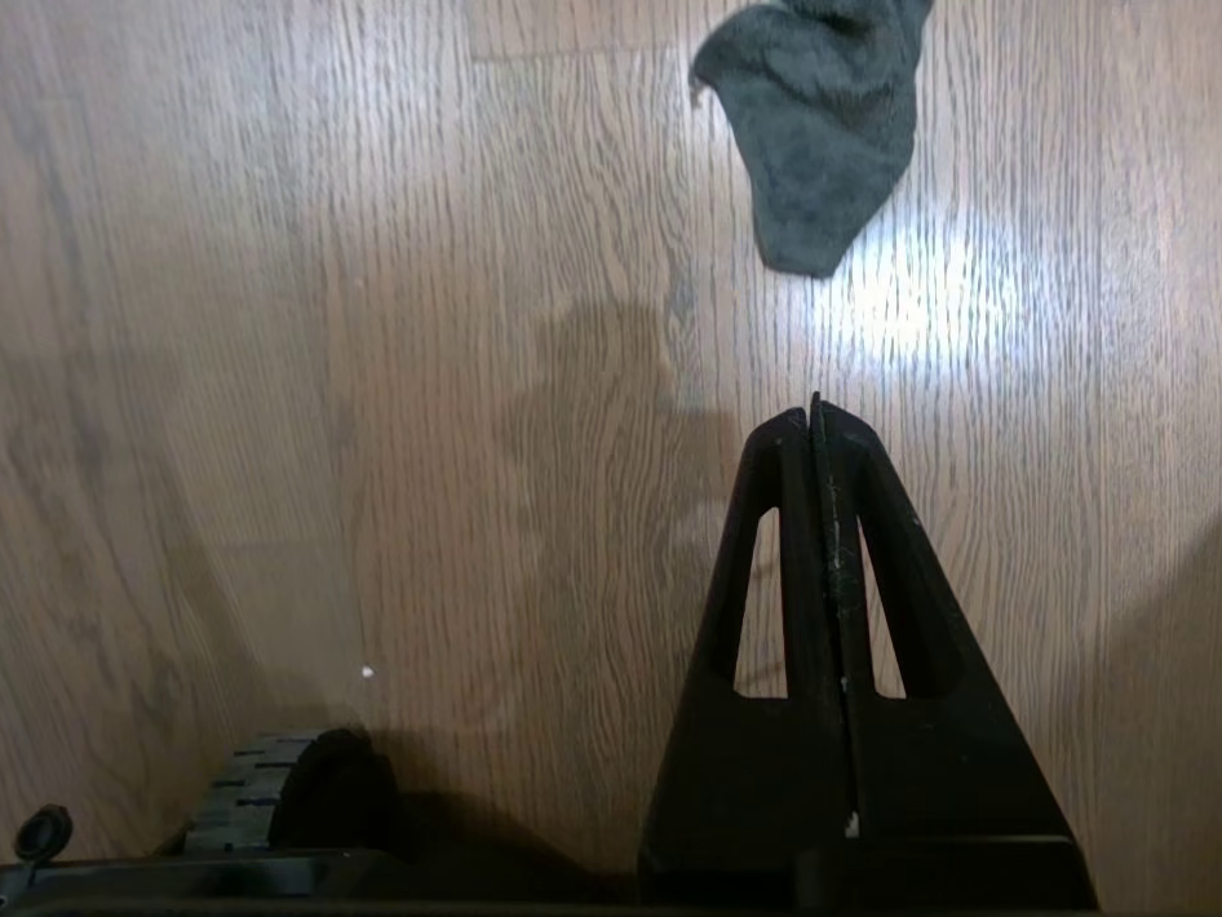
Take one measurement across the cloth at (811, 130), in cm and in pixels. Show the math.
Actual size ~ 11.4 cm
Edges: (727, 120), (913, 144)
Size in the image = sqrt((913 - 727)**2 + (144 - 120)**2) = 188 px
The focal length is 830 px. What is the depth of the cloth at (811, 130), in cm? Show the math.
Depth = focal length * actual size / size in the image = 830 * 11.4 / 188 = 50.3 cm
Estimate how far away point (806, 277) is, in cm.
52.0
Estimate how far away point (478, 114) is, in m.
0.52
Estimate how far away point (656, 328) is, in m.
0.53
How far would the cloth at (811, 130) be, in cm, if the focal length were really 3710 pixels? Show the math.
Depth = focal length * actual size / size in the image = 3710 * 11.4 / 188 = 225.0 cm
